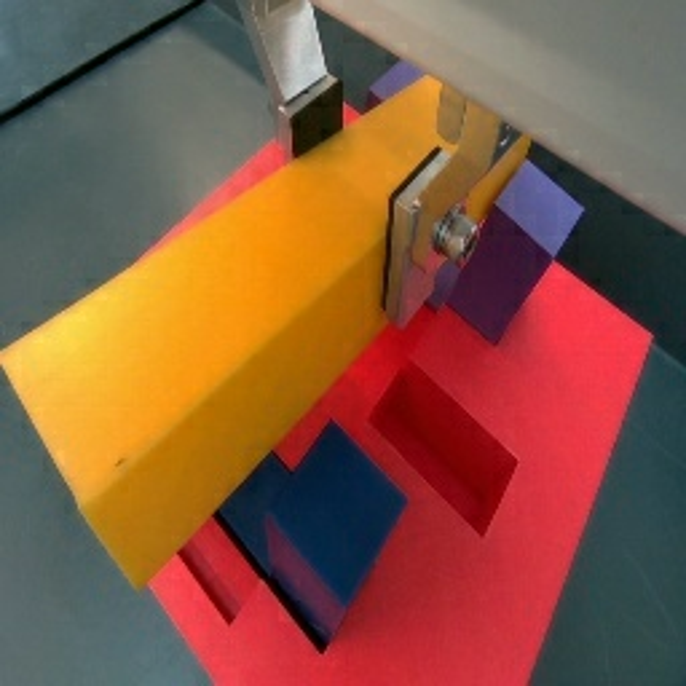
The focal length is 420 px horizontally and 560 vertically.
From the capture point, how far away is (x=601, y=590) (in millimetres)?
221

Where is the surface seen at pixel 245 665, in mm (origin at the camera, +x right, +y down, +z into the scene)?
(-32, 87, 149)

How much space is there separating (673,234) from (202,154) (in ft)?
1.075

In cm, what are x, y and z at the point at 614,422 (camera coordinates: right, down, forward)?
(13.5, 2.9, 20.0)

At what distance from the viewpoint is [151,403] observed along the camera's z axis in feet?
0.267

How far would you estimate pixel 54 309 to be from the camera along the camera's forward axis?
26.9 cm

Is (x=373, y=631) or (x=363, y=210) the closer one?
(x=363, y=210)

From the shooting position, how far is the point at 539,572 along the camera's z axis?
0.169 meters

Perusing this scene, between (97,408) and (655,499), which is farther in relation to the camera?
(655,499)

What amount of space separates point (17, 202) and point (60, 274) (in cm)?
6.8

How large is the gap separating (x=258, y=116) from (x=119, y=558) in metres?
0.331

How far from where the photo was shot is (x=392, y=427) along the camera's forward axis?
23.9 cm

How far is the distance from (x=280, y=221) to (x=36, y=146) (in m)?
0.324

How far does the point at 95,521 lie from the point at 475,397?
16.8 cm

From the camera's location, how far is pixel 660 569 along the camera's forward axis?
8.94 inches

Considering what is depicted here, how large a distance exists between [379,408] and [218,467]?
0.128 m

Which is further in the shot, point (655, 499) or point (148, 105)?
point (148, 105)

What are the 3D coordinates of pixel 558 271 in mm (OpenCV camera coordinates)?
(127, -30, 237)

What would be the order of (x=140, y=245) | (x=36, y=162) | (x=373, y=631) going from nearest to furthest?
(x=373, y=631) → (x=140, y=245) → (x=36, y=162)

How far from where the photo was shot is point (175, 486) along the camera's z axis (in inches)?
3.47

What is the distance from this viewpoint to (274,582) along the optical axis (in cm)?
16.7

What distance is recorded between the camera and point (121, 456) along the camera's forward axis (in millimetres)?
75

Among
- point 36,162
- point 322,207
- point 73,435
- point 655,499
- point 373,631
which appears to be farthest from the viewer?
point 36,162
